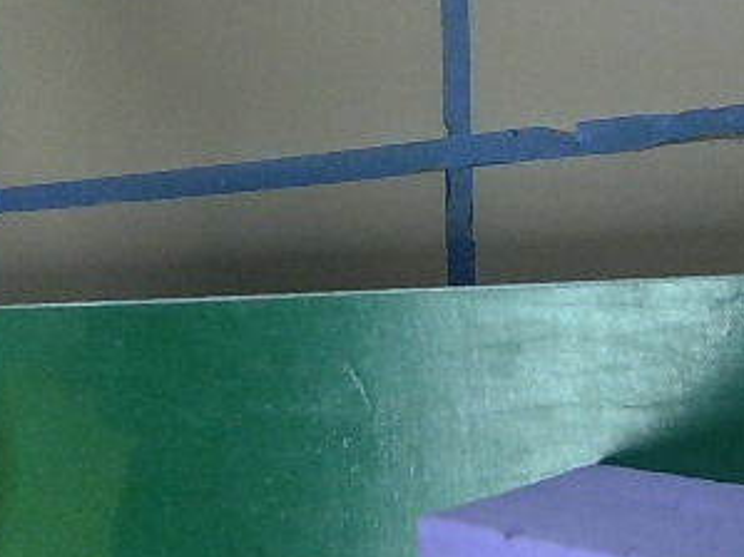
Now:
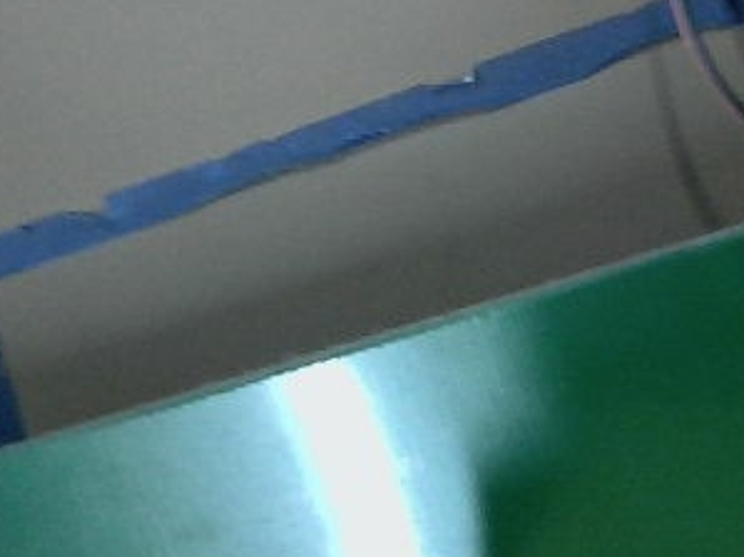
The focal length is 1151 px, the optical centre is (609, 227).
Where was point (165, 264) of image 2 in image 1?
[609, 185]
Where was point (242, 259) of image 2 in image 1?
[668, 195]
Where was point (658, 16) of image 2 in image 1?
out of view
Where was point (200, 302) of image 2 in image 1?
[628, 219]
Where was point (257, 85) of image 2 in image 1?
[714, 65]
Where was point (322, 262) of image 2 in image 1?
[729, 212]
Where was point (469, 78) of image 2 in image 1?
out of view
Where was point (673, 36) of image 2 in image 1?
out of view
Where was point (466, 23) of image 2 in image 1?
out of view
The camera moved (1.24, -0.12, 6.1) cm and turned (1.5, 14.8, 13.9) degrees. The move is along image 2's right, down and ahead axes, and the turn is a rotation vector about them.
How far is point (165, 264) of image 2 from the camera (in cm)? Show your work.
Same point in image 1: (609, 185)
Lens distortion: small
Corrected for the turn = (609, 185) rotated by (-1.5, -14.8, -13.9) degrees = (301, 252)
Disparity in x = 301 - 165 = 136 px
Pixels from centre = 301 - 609 = -308 px
Depth = (focal length * move right - pixels from centre * move ahead) / disparity = (1151 * 1.24 - (-308) * 6.1) / 136 = (1427.24 - (-1878.8)) / 136 = 3306.04 / 136 = 24.3 cm
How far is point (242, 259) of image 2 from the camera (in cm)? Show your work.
Same point in image 1: (668, 195)
Lens distortion: small
Corrected for the turn = (668, 195) rotated by (-1.5, -14.8, -13.9) degrees = (364, 248)
Disparity in x = 364 - 242 = 122 px
Pixels from centre = 364 - 609 = -245 px
Depth = (focal length * move right - pixels from centre * move ahead) / disparity = (1151 * 1.24 - (-245) * 6.1) / 122 = (1427.24 - (-1494.5)) / 122 = 2921.74 / 122 = 23.9 cm
